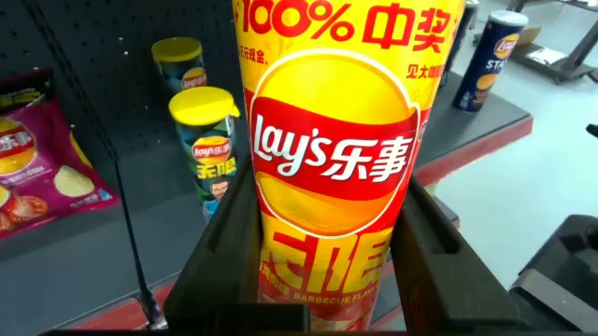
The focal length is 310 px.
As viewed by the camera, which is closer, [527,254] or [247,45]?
[247,45]

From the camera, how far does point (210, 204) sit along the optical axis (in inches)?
16.85

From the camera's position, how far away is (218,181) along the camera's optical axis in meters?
0.398

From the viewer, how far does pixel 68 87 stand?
469 millimetres

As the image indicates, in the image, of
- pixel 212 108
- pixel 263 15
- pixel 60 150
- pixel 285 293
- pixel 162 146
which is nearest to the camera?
pixel 263 15

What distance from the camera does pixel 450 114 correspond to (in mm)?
715

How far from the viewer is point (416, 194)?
0.104 meters

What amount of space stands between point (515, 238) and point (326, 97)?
1.988 metres

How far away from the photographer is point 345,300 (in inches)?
4.16

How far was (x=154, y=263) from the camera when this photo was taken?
0.409 m

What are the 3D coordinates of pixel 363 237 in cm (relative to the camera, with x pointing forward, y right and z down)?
(9.4, 2.0, 2.0)

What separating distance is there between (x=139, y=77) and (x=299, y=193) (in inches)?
20.71

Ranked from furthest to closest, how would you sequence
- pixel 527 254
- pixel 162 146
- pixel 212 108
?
pixel 527 254
pixel 162 146
pixel 212 108

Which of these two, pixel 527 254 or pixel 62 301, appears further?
pixel 527 254

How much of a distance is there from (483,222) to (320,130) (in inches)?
76.91

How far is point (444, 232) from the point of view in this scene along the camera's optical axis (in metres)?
0.087

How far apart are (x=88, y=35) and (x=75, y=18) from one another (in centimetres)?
2.5

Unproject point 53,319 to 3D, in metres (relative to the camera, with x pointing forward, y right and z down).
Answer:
(0.355, -0.287, 0.174)

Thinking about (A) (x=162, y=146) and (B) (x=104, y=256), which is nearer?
(B) (x=104, y=256)

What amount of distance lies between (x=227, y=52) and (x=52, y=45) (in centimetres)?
25.6

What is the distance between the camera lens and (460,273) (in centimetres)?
7.3

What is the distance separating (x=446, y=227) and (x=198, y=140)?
31.1cm

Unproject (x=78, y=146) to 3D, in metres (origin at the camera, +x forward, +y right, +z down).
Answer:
(0.517, -0.376, -0.043)
